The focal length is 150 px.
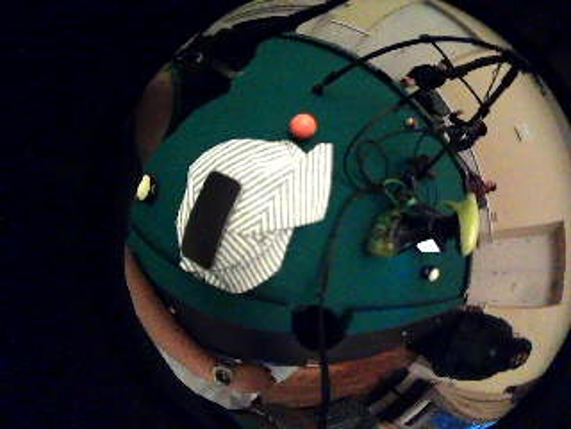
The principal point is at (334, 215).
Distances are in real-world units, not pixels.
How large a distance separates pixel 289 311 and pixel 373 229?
0.244 metres

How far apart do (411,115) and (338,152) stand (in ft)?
2.207

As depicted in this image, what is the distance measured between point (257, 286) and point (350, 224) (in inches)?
9.11

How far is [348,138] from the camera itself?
1.194 feet

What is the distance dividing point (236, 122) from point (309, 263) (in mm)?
347

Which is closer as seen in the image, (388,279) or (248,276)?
(248,276)

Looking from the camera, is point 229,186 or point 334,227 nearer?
point 229,186

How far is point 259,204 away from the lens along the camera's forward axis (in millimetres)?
217

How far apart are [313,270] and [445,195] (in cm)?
74.5

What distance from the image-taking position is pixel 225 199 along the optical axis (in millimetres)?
185

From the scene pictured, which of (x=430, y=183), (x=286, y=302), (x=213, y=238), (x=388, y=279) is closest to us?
(x=213, y=238)

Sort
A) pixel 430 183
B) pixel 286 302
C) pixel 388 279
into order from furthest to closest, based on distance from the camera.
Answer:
pixel 430 183 > pixel 388 279 > pixel 286 302

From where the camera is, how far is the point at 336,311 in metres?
0.272

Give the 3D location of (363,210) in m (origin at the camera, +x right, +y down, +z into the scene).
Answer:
(0.067, -0.015, 0.347)

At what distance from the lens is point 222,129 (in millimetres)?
213

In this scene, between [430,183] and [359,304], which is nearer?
[359,304]

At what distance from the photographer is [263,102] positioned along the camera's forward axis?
0.263 metres

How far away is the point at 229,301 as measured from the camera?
165mm

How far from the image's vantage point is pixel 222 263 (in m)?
0.180

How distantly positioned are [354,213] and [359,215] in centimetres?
1.5

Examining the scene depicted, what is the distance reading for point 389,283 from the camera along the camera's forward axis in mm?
351

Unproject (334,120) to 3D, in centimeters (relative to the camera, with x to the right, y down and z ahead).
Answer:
(-0.1, -26.8, 35.4)

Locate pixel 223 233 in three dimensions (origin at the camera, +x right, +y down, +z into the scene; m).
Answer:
(-0.175, 0.027, 0.185)
